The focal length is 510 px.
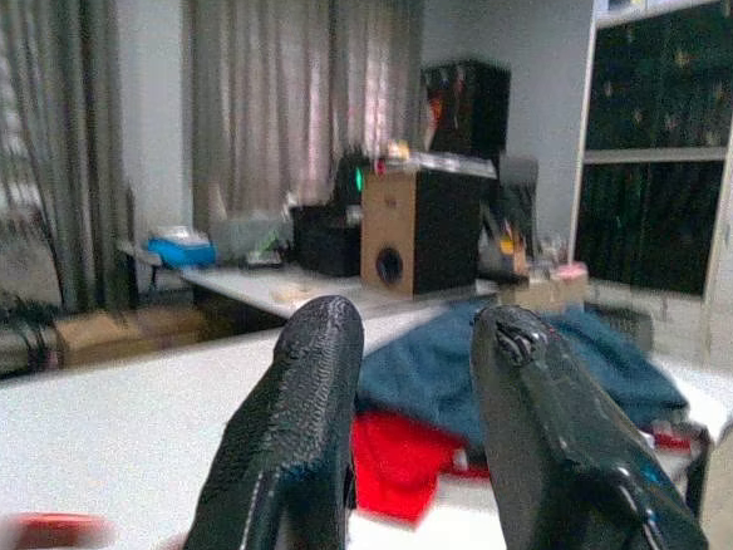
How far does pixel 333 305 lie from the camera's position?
0.09 metres

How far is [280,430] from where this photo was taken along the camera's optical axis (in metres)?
0.06

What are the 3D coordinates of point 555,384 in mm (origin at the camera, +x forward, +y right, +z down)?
(70, 26, 15)

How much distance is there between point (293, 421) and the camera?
6.3 centimetres

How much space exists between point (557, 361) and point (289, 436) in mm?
40

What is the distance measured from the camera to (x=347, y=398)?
0.08 m

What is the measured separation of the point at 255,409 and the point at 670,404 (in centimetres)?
65.8

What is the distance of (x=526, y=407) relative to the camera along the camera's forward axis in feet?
0.23

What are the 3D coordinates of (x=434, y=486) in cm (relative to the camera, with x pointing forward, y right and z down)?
(49.5, 6.7, 20.7)

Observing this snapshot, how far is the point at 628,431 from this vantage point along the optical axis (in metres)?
0.06

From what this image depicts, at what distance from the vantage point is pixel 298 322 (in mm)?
89

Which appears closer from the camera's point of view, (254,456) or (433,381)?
(254,456)

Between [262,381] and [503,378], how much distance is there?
0.04 metres

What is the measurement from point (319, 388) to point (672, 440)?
2.151ft

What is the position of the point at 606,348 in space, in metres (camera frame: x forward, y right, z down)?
(0.653, 0.310, 0.095)

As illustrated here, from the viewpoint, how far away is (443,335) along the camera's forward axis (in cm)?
63.0

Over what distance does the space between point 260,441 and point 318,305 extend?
0.04 m

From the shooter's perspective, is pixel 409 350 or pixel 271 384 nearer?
pixel 271 384

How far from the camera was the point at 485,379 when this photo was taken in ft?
0.30

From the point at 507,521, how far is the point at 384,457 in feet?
1.57
